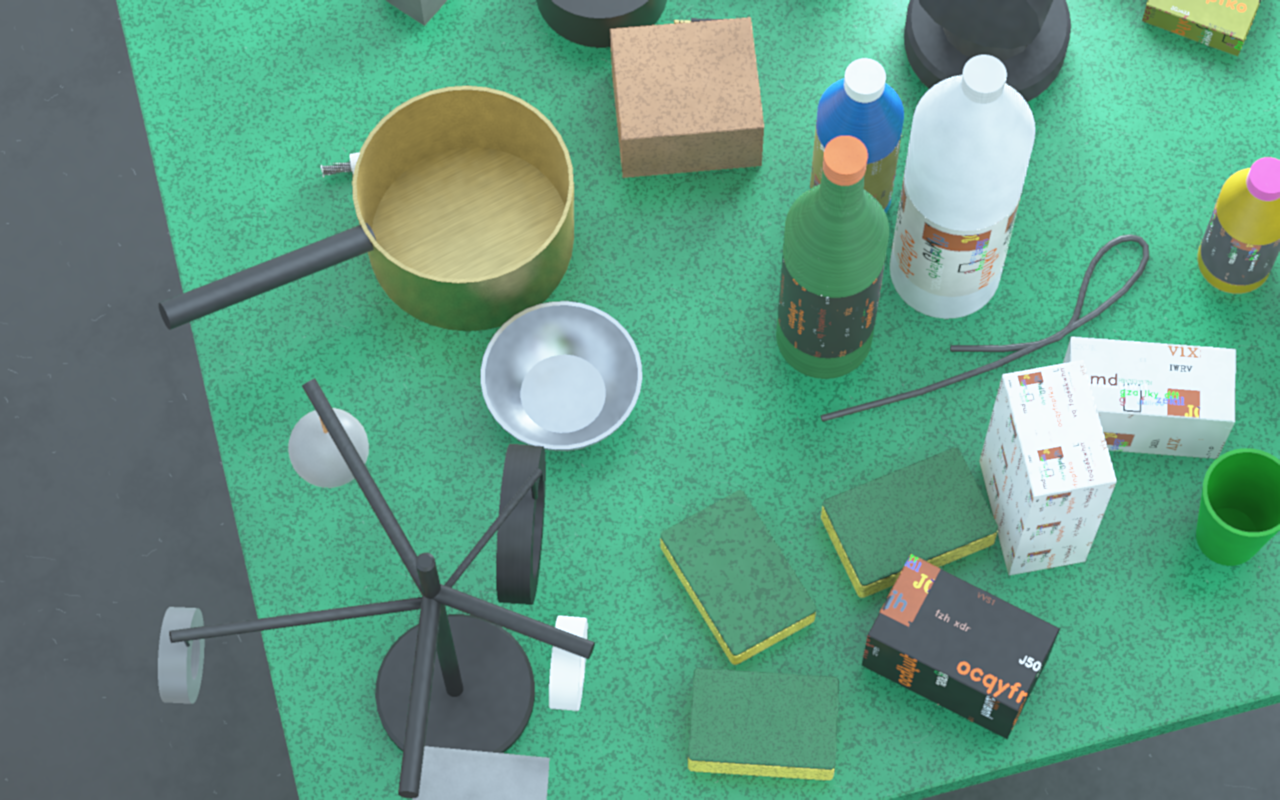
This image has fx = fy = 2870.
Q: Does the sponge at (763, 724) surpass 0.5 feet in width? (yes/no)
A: No
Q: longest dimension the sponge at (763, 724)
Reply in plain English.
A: The longest side of the sponge at (763, 724) is approximately 0.3 feet.
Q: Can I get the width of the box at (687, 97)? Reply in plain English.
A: In reality, the box at (687, 97) is 0.4 feet wide.
